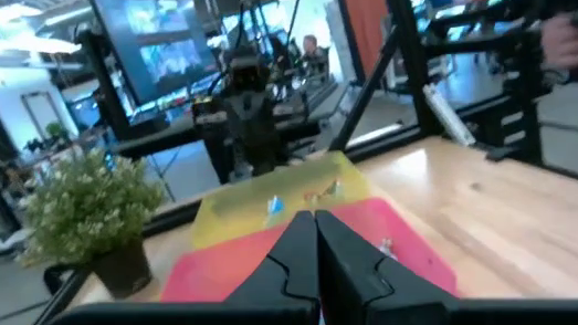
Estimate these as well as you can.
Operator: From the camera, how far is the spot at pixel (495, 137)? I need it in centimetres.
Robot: 75.5 centimetres
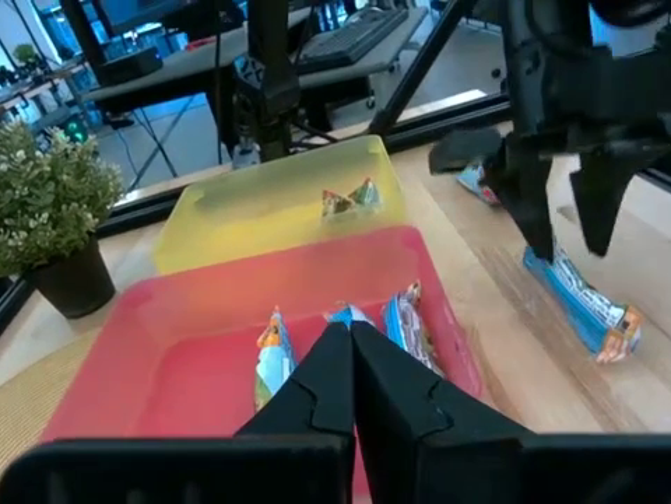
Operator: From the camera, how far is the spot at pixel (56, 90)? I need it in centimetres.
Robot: 386.9 centimetres
